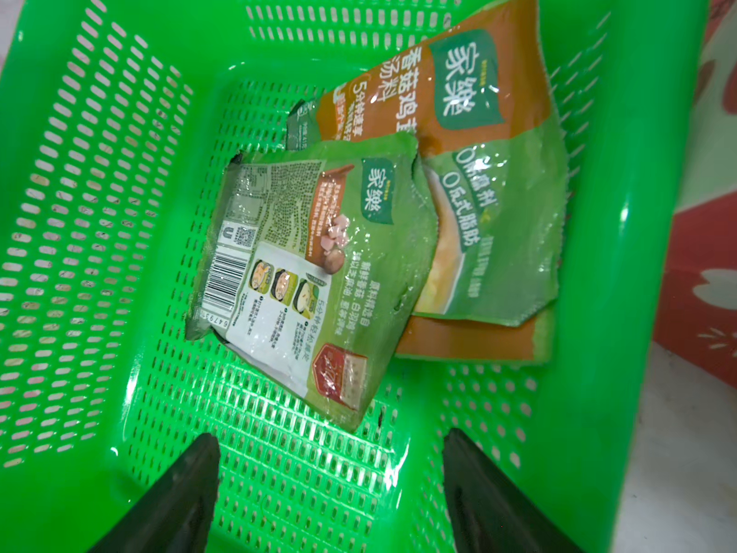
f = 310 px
For a straight-on approach to the green basket at x=55, y=239, what lateral and vertical repositioning does the gripper need first?
Left: 15.1 centimeters / up: 2.6 centimeters.
how far forward must the claw go to be level with the green basket at x=55, y=239
9.5 centimeters.
